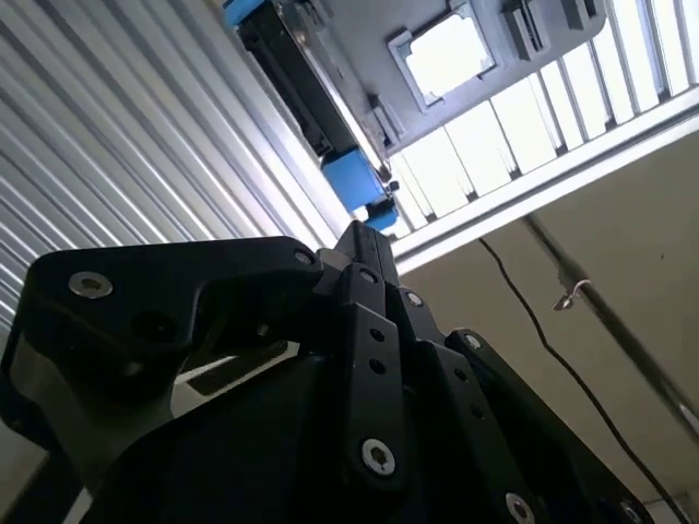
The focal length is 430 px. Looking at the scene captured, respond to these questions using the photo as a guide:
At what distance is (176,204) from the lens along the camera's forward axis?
0.38m

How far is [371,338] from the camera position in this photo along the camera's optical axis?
0.09 meters

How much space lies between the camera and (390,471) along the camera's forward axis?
0.203ft

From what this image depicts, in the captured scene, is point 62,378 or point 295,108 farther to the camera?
point 295,108

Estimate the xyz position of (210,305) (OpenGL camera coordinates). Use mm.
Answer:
(-29, -9, -90)

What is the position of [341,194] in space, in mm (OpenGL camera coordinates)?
(-4, 32, -206)

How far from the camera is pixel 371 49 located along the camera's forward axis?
30.8 centimetres

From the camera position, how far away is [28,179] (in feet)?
1.22

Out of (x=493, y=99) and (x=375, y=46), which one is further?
(x=493, y=99)

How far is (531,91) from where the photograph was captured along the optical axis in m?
0.33

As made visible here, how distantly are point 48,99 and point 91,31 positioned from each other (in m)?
0.07

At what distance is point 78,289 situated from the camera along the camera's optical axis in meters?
0.07

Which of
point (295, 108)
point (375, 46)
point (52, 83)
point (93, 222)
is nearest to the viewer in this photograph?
point (295, 108)

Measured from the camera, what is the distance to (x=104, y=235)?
400mm

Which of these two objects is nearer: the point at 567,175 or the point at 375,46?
the point at 375,46

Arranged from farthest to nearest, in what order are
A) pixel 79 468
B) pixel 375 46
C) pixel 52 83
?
pixel 52 83
pixel 375 46
pixel 79 468

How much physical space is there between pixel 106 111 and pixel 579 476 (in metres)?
0.39

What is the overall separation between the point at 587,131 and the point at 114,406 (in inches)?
14.98

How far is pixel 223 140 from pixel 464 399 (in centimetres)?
32.1

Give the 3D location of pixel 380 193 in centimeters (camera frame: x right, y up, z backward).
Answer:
(1.5, 3.2, -20.6)

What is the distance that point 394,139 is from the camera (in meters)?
0.30

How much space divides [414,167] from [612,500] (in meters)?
0.31

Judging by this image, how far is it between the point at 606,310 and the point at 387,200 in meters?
0.38
